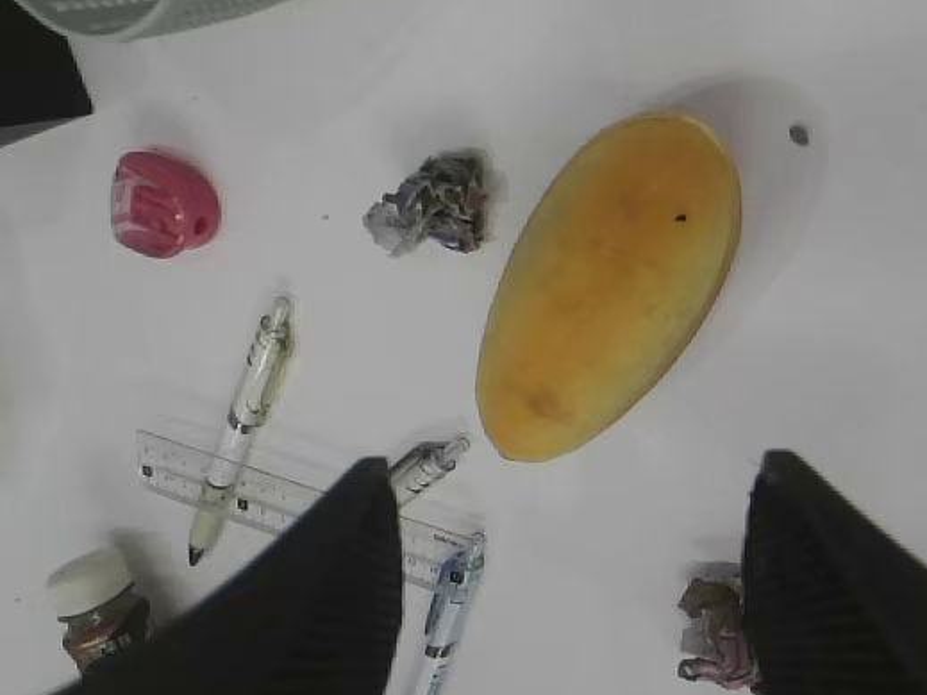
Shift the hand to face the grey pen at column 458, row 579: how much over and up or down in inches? 2 to the left; 7 down
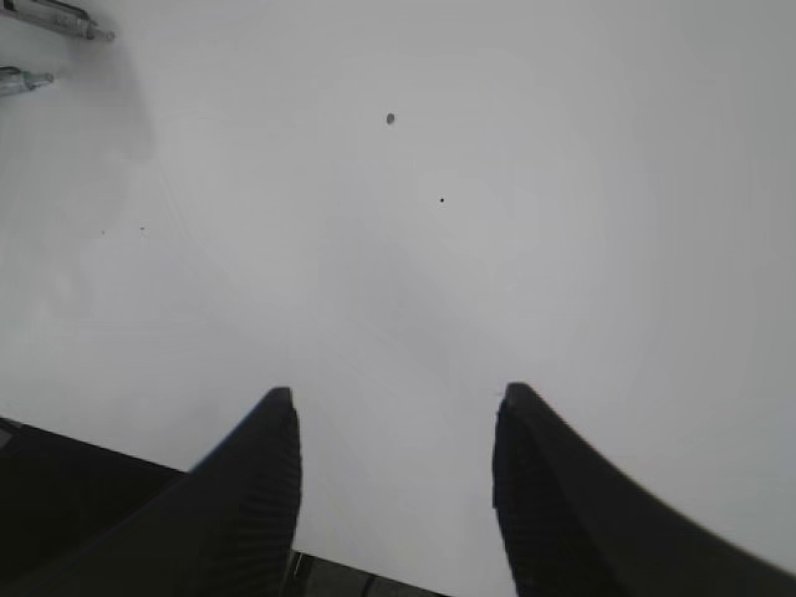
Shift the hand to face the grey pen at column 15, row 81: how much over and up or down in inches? 8 to the left; 1 up
